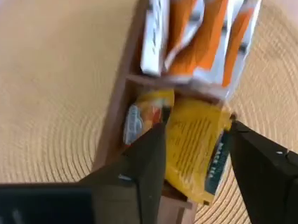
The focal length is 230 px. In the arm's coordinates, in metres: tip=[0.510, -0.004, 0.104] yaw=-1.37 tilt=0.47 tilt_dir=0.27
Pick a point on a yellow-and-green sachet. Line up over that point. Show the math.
Yellow-and-green sachet: pixel (199, 150)
Spot straight below the gripper: (198, 131)
Error right in the picture ≈ 0.001 m
Error up in the picture ≈ -0.012 m
Picture right, in the arm's axes = (cos(yaw), sin(yaw)) = (cos(-1.37), sin(-1.37)) = (0.199, -0.980)
Picture up, in the arm's axes = (-sin(yaw), cos(yaw)) = (0.980, 0.199)
Move = error right * picture right + error up * picture up = 0.001 * (0.199, -0.980) + (-0.012) * (0.980, 0.199) = (-0.012, -0.003) m
Target = tip + move = (0.510, -0.004) + (-0.012, -0.003) = (0.498, -0.007) m
Distance to move = sqrt((-0.012)^2 + (-0.003)^2) = 0.012 m
Already lined up (within 0.02 m)? 0.012 < 0.02, so yes
